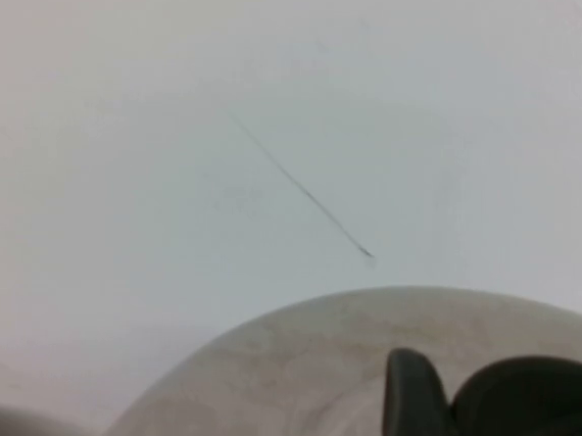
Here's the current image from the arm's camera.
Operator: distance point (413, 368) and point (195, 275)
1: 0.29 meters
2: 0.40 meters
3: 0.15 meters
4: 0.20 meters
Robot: 1: 0.29 meters
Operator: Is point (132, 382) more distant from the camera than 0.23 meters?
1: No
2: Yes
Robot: 2: Yes
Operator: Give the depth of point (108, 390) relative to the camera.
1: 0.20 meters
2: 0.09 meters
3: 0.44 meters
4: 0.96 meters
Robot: 3: 0.44 meters
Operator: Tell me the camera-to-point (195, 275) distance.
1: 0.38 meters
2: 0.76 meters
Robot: 1: 0.38 meters
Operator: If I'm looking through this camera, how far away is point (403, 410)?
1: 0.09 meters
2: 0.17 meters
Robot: 1: 0.09 meters
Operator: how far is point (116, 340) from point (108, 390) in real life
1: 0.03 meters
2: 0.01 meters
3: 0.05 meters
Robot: 3: 0.05 meters
